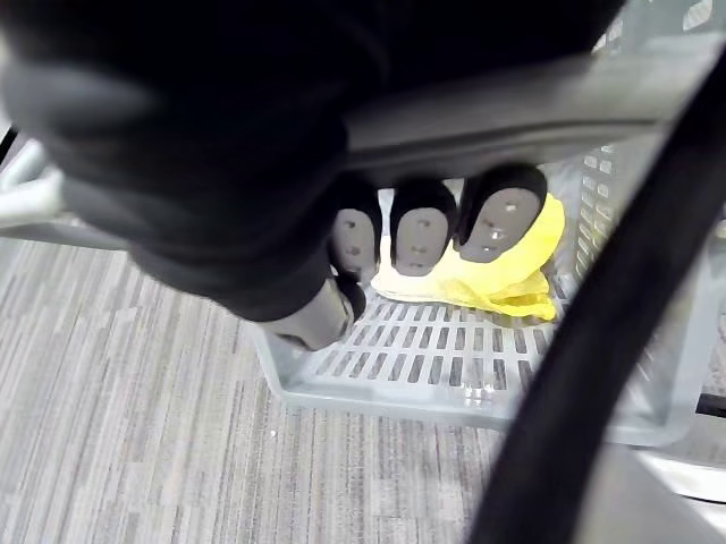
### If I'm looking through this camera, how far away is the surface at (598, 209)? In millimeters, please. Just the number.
250

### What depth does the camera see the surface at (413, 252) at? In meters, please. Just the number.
0.104

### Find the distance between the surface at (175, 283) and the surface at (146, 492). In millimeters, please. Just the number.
850

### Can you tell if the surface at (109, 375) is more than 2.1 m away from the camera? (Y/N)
N

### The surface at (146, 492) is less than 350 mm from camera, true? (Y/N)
N

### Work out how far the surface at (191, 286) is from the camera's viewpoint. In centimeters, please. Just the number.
7.3

